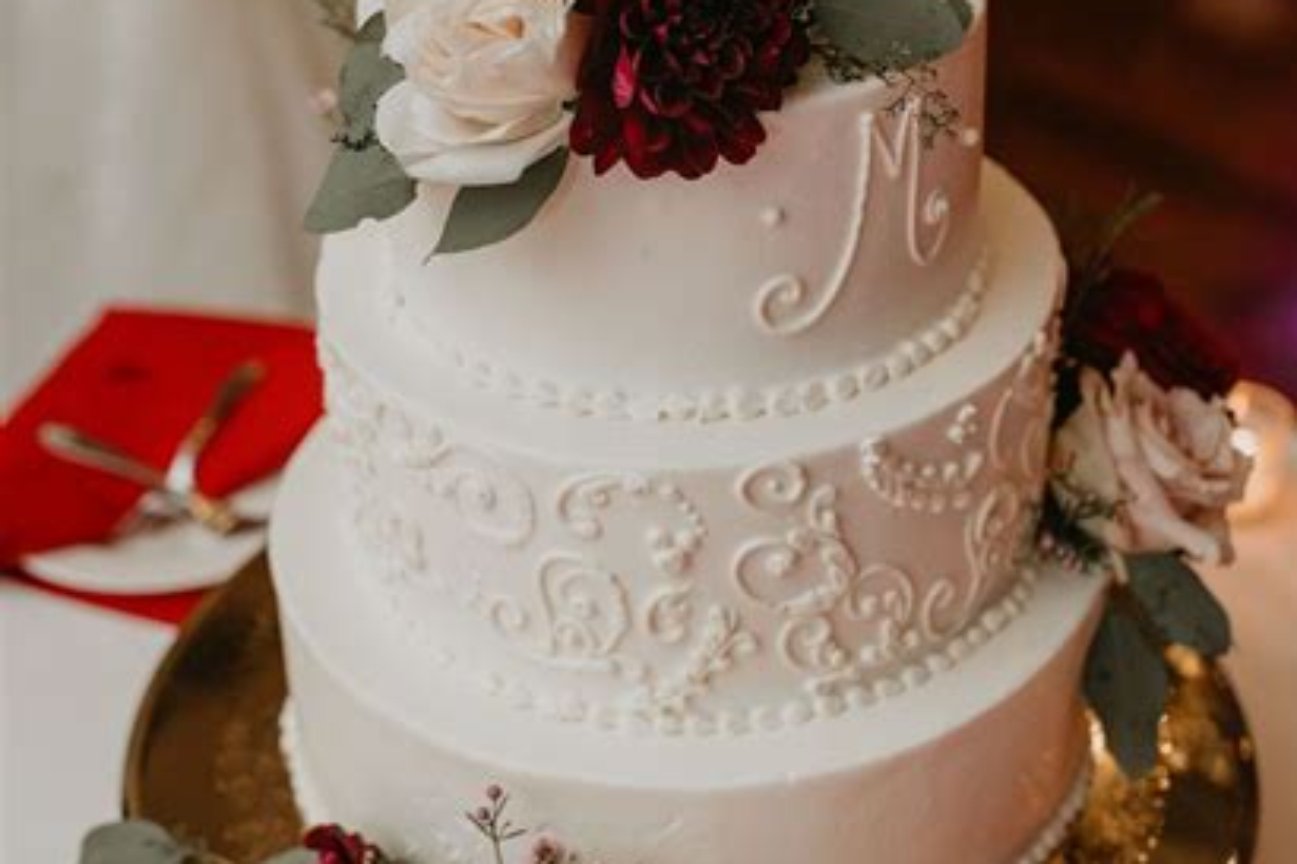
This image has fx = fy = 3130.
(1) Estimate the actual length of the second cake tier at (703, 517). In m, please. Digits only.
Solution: 0.244
